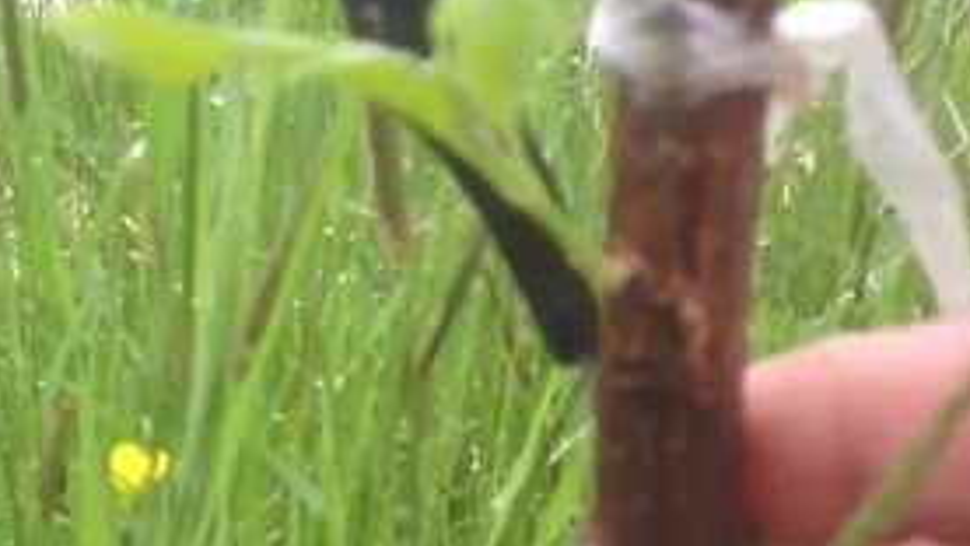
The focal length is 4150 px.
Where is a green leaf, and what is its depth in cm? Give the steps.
Position in the image: (376, 75)
Endpoints: (68, 12), (516, 110)
Size in pixels = sqrt((516 - 68)**2 + (110 - 12)**2) = 459 px
True size ~ 4.4 cm
Distance from the camera = focal length * true size / size in pixels = 4150 * 4.4 / 459 = 39.8 cm
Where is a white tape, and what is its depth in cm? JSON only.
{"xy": [800, 75], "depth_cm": 45.0}
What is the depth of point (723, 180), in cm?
44.4
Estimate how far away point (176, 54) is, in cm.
39.3
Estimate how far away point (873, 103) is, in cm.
47.6
